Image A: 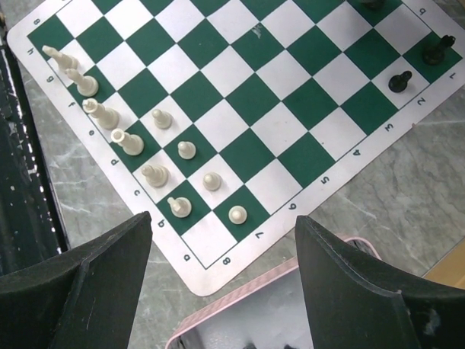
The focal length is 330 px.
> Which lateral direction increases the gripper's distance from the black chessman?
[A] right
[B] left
B
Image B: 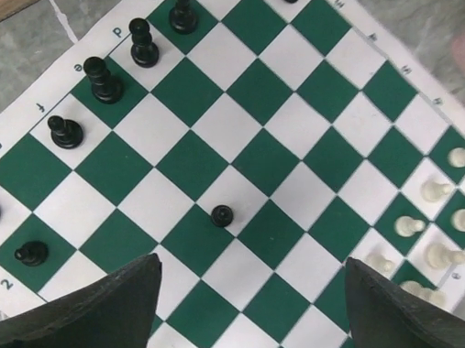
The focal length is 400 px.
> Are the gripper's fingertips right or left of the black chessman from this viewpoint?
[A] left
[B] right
B
